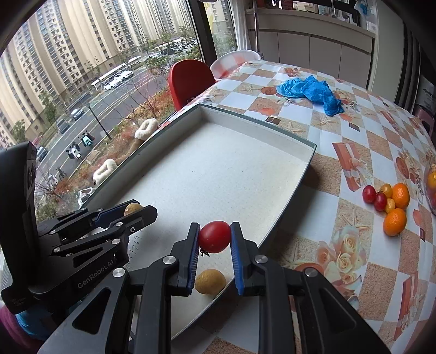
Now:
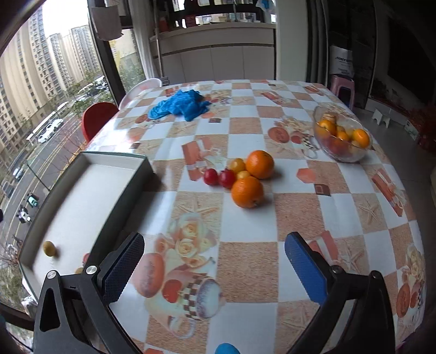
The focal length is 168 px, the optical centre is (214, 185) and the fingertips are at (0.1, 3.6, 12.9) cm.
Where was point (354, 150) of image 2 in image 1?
out of view
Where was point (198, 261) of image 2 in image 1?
[351, 278]
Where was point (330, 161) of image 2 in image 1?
[428, 209]
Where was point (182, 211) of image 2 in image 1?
[344, 222]
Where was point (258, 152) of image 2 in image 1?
[403, 186]
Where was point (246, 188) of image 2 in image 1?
[400, 220]
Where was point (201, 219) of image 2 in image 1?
[358, 235]
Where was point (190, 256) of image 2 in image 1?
[346, 272]
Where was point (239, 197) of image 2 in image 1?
[393, 225]
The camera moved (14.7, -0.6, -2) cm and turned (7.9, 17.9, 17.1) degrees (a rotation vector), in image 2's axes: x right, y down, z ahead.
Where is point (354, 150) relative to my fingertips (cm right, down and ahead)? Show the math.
Match in image 1: out of view, so can't triangulate
Depth ≈ 18.5 cm
Right of the camera ≈ 21.6 cm
Down from the camera ≈ -5.4 cm
From the fingertips = (right, down, depth) − fingertips = (21.6, -5.4, 18.5) − (0.1, 3.6, 12.9) = (21.5, -9.0, 5.6) cm
Between the fingers? no
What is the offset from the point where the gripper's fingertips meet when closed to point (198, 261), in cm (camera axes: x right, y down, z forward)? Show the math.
Match in image 1: (351, 278)
Lens distortion: too large to triangulate
Depth ≈ 16.2 cm
Right of the camera ≈ -1.6 cm
Down from the camera ≈ 7.9 cm
From the fingertips = (right, down, depth) − fingertips = (-1.6, 7.9, 16.2) − (0.1, 3.6, 12.9) = (-1.7, 4.3, 3.3) cm
Between the fingers? no
